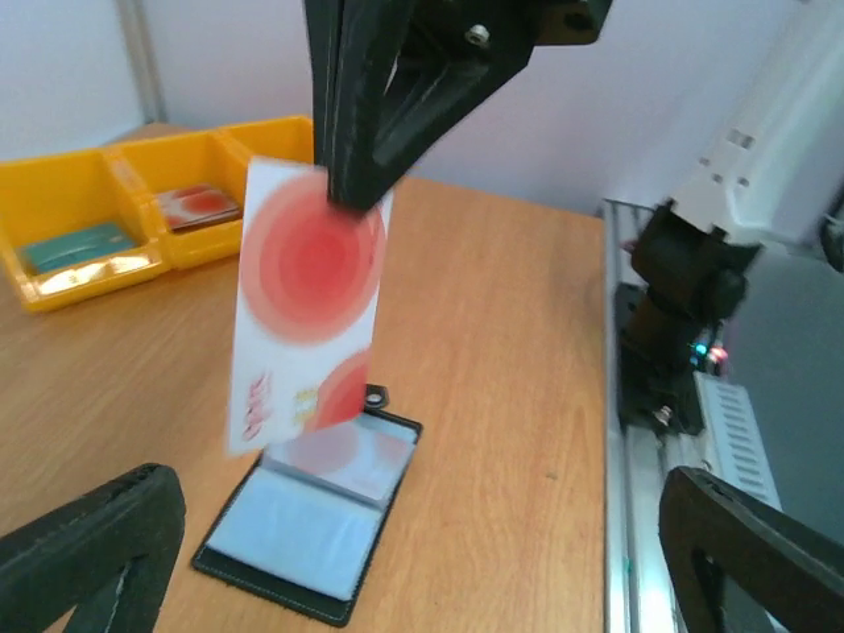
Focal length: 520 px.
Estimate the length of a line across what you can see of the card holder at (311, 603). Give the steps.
Physical span ≈ 10.3 cm
Opposite edges: (230, 497), (374, 553)
Span in the image = sqrt((374 - 230)^2 + (553 - 497)^2) = 155 px
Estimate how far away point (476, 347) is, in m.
0.490
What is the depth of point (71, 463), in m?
0.359
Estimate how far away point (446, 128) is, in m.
0.162
